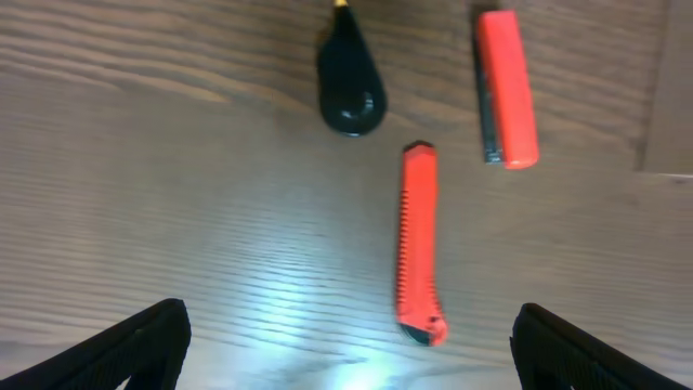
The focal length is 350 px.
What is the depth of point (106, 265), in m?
0.256
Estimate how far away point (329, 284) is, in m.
0.267
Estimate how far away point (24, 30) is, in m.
0.237
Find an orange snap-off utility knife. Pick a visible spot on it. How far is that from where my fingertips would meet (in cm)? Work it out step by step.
Where the fingertips would meet: at (345, 320), depth: about 9.5 cm
Orange snap-off utility knife: at (419, 244), depth: about 25.6 cm
Ahead = object depth - fingertip depth = 25.6 - 9.5 = 16.1 cm
Right of the fingertips: about 5.2 cm
Down from the fingertips: about 0.2 cm
Straight-line distance = sqrt(ahead^2 + right^2 + down^2) = sqrt(16.1^2 + 5.2^2 + 0.2^2) = 16.9 cm
